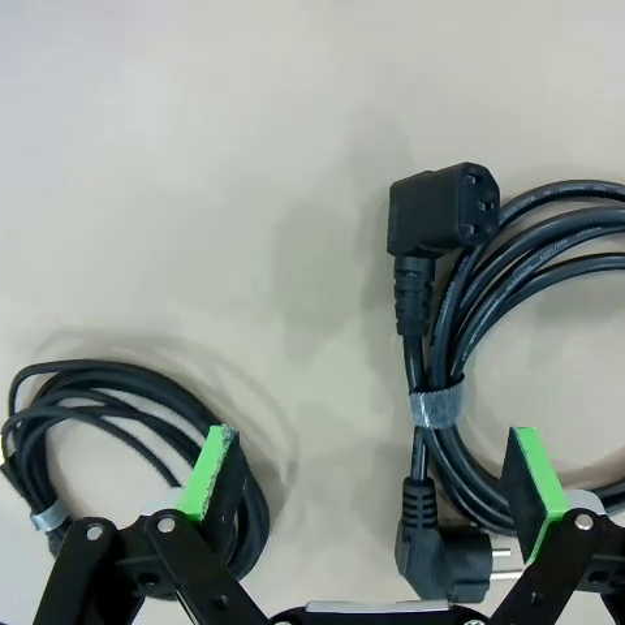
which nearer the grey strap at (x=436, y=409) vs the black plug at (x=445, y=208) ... The black plug
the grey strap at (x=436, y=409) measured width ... 2 cm
